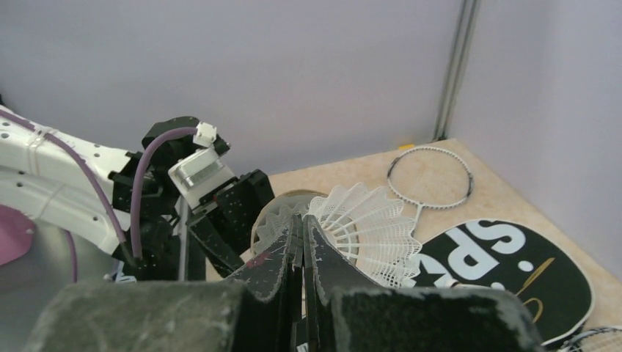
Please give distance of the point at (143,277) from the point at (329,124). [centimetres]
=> 56.1 cm.
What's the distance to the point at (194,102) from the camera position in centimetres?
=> 72.3 cm.
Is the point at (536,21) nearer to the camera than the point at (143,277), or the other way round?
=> The point at (143,277).
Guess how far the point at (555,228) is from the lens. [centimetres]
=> 63.8 cm.
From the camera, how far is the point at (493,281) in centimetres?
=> 54.4 cm.
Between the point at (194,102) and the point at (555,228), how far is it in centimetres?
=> 81.6 cm.
